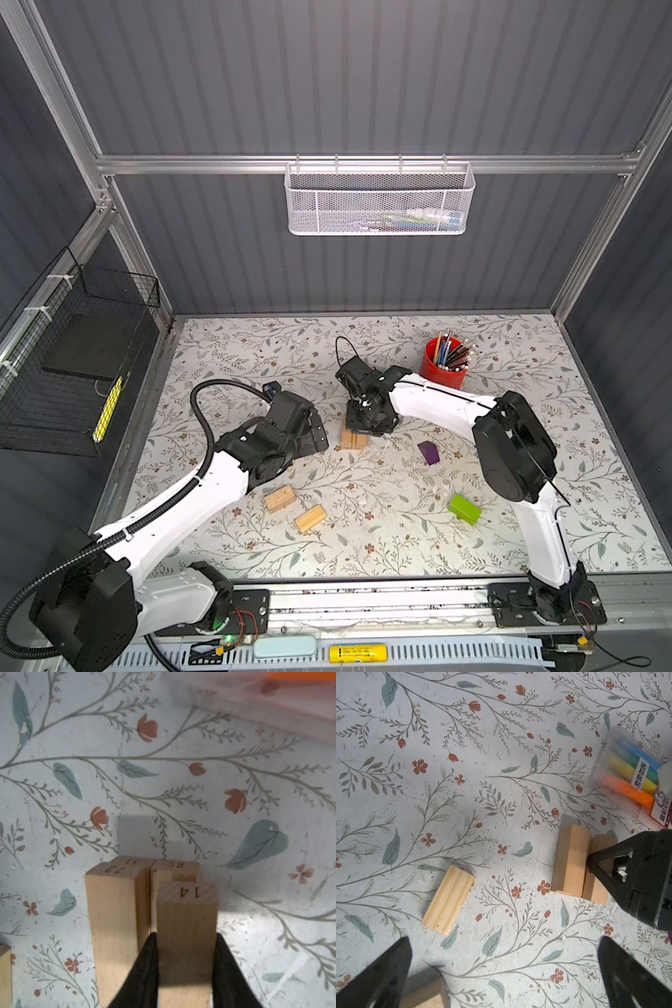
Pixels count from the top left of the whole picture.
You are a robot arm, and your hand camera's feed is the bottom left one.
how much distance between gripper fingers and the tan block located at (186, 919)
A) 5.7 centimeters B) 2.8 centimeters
B)
